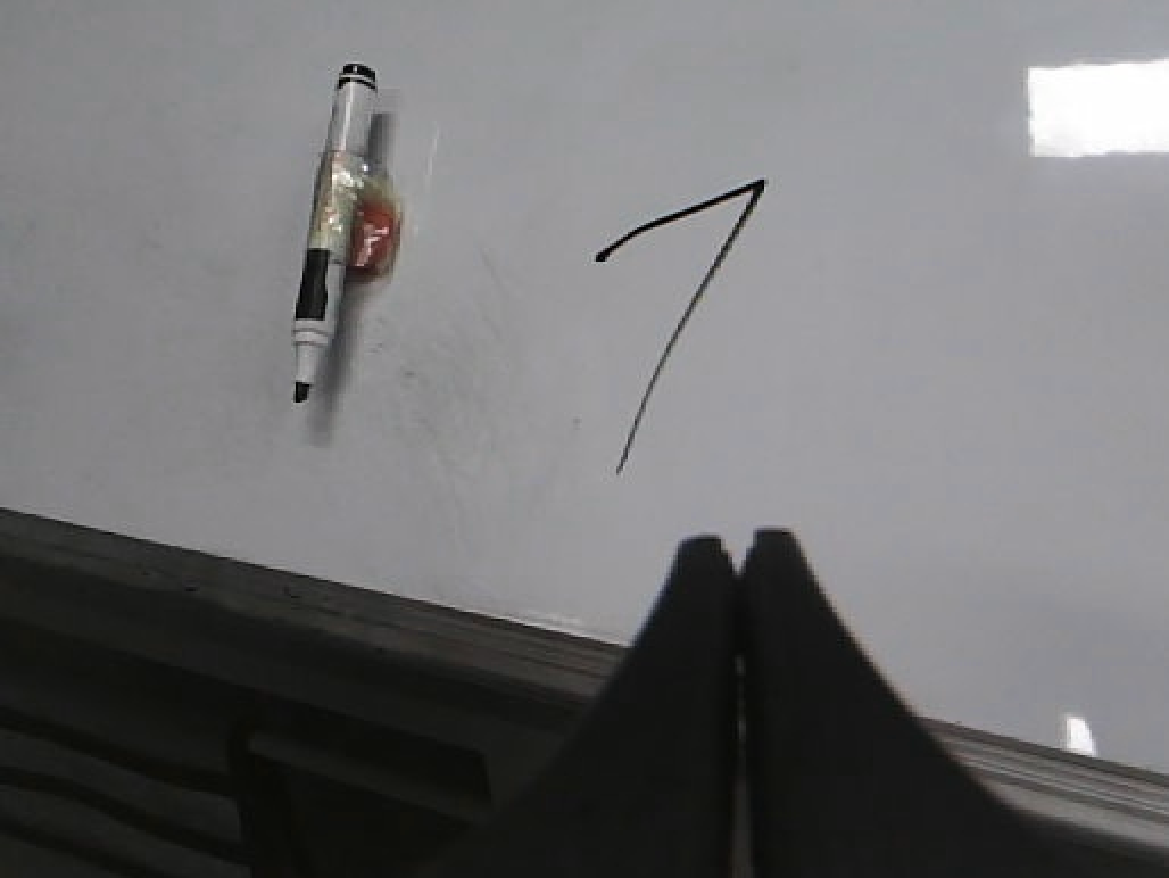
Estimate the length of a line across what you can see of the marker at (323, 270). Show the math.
True size ≈ 13.7 cm
Endpoints: (299, 402), (361, 64)
Size in pixels = √((361 − 299)² + (402 − 64)²) = 344 px
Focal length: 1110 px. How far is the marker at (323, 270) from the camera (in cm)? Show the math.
Distance = focal length × true size ÷ size in pixels = 1110 × 13.7 ÷ 344 = 44.2 cm
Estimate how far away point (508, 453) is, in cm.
38.9
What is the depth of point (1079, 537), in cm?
30.9
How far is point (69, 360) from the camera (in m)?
0.492
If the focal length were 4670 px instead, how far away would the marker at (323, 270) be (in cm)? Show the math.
Distance = focal length × true size ÷ size in pixels = 4670 × 13.7 ÷ 344 = 186.0 cm
